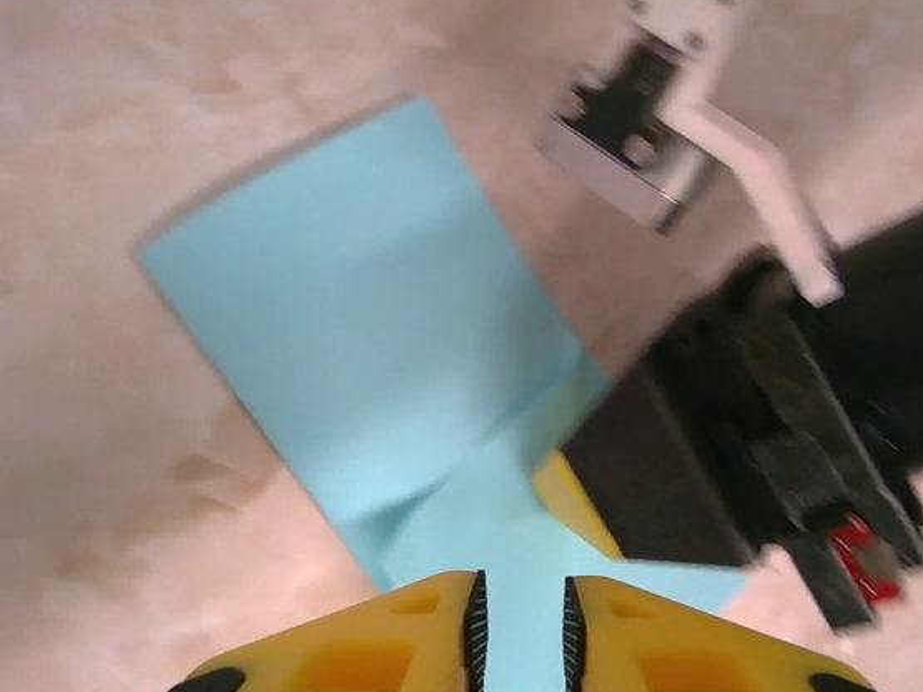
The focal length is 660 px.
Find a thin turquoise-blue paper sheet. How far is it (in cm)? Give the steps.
Pixel: (356, 288)
Endpoints: (329, 520), (579, 343)
Span in pixels = sqrt((579 - 329)^2 + (520 - 343)^2) = 306 px
Real span ≈ 9.7 cm
Distance = focal length * real span / span in pixels = 660 * 9.7 / 306 = 20.9 cm
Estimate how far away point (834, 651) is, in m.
0.233
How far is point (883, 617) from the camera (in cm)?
24.1
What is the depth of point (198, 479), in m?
0.182
